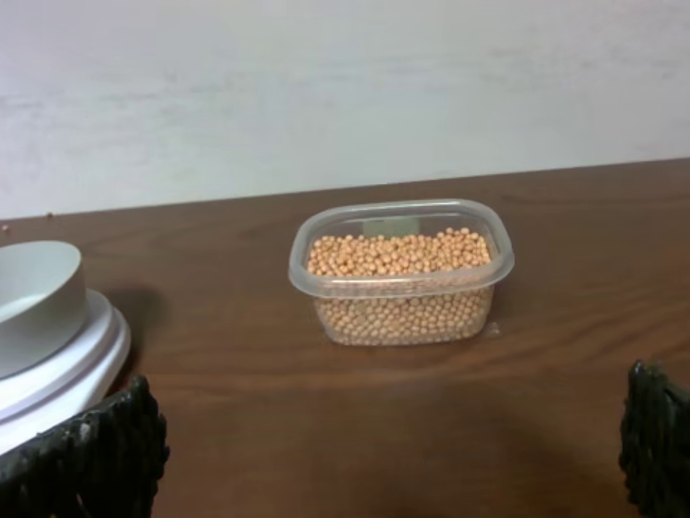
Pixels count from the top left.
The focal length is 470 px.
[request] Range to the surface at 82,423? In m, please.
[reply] Around 0.082 m.
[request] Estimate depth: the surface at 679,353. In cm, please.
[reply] Around 30.6 cm.
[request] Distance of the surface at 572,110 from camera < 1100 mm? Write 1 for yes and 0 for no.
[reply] 1
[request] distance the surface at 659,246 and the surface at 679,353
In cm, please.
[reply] Around 15.1 cm.
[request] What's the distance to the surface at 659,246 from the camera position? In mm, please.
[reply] Around 419 mm.
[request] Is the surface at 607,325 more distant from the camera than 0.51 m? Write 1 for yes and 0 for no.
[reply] 0
